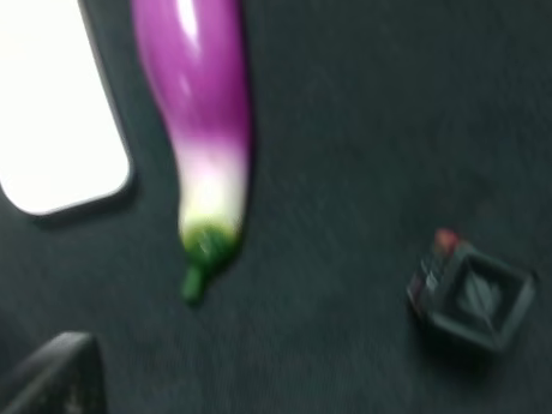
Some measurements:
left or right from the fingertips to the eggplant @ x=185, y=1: left
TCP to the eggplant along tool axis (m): 0.250
